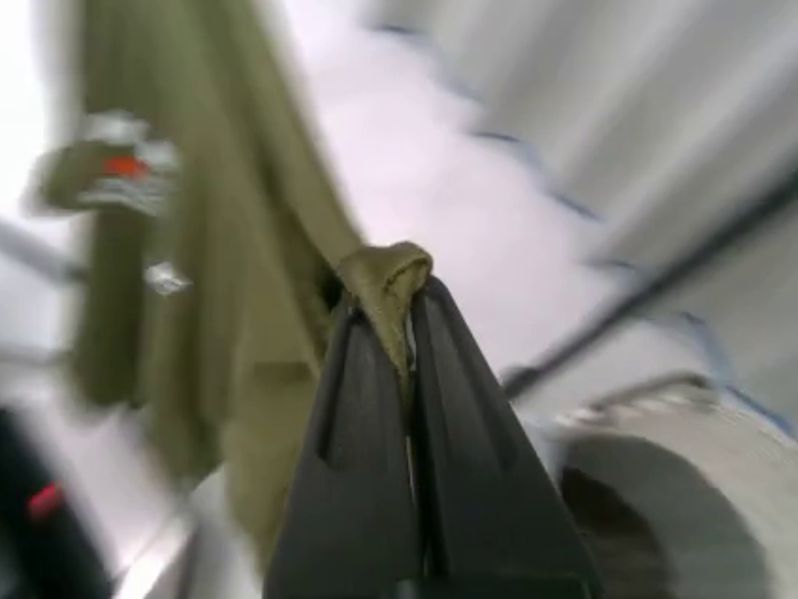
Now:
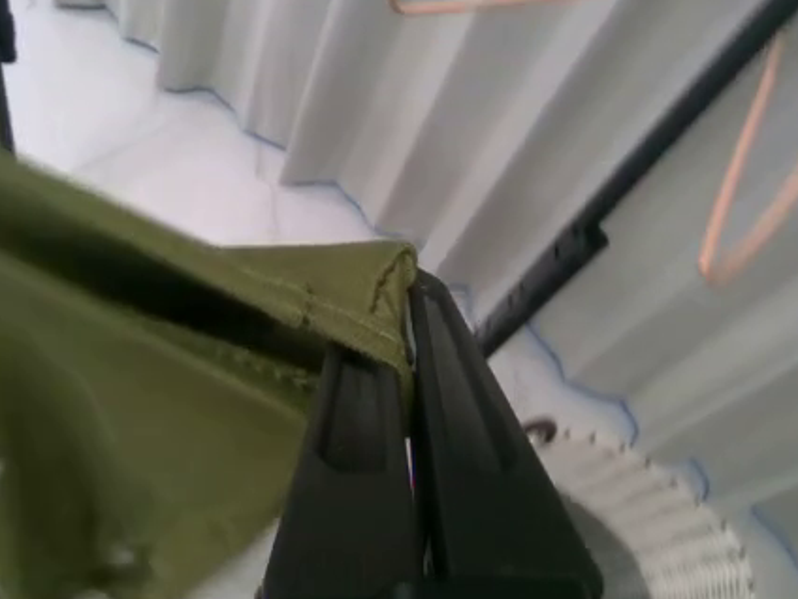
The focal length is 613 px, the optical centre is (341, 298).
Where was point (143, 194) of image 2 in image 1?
[336, 119]
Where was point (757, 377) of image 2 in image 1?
out of view
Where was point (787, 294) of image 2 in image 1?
out of view
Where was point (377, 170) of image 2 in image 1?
[567, 131]
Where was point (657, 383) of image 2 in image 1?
out of view
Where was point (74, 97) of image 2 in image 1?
[290, 21]
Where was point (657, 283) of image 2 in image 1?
out of view
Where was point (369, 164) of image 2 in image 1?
[560, 125]
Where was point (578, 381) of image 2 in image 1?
[739, 387]
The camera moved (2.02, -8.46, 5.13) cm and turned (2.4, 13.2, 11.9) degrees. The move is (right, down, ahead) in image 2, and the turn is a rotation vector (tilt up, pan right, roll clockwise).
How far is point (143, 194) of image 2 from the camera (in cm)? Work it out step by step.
Match in image 1: (336, 119)
Lens distortion: small
With the camera's turn undone = (336, 119) rotated by (-2.4, -13.2, -11.9) degrees = (158, 160)
Parallax in y = 160 - 194 = -34 px
Pixels from centre = 160 - 298 = -138 px
Depth = (focal length · move down - pixels from centre · move ahead) / parallax = (613 · (-8.46) - (-138) · 5.13) / (-34) = (-5185.98 - (-707.94)) / (-34) = -4478.04 / (-34) = 131.7 cm
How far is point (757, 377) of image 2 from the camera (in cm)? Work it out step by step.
Match in image 1: out of view, so can't triangulate
Estimated depth ≈ 108.3 cm
